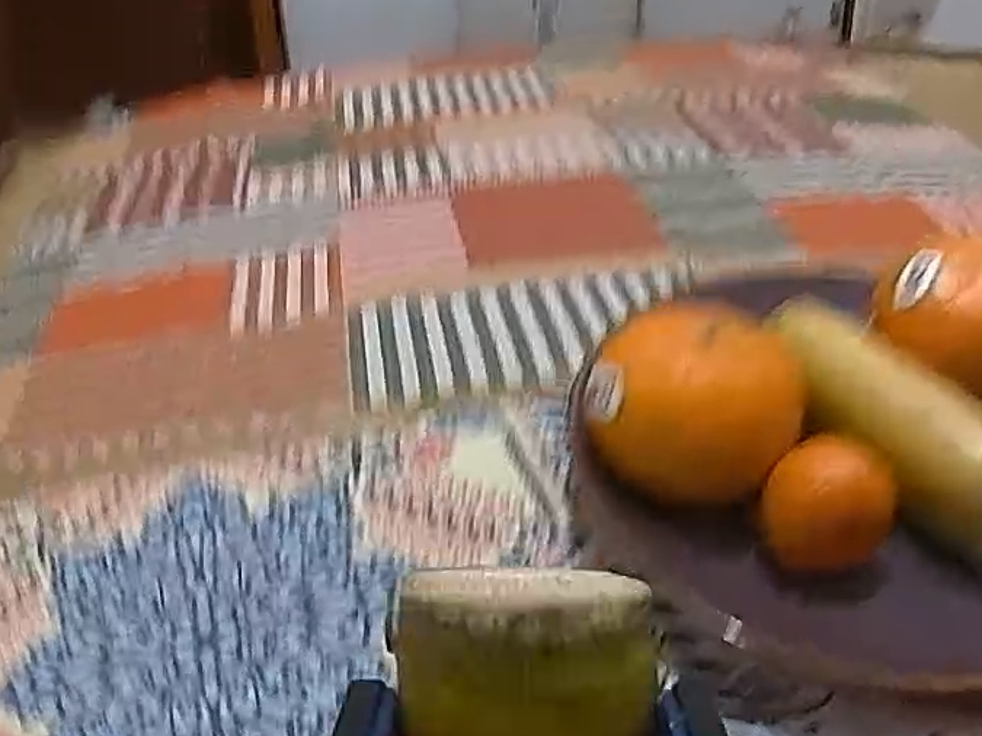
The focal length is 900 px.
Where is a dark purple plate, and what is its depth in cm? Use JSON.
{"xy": [915, 623], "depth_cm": 23.1}
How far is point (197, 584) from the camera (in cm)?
26.4
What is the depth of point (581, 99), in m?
1.061
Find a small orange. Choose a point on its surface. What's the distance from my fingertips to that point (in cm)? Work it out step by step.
Where the fingertips would meet: at (534, 715), depth: about 13.1 cm
Small orange: at (827, 505), depth: about 22.8 cm
Forward = object depth - fingertip depth = 22.8 - 13.1 = 9.7 cm
Right of the fingertips: about 7.7 cm
Down from the fingertips: about -2.9 cm
Straight-line distance = sqrt(forward^2 + right^2 + down^2) = sqrt(9.7^2 + 7.7^2 + (-2.9)^2) = 12.7 cm
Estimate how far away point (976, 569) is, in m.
0.244
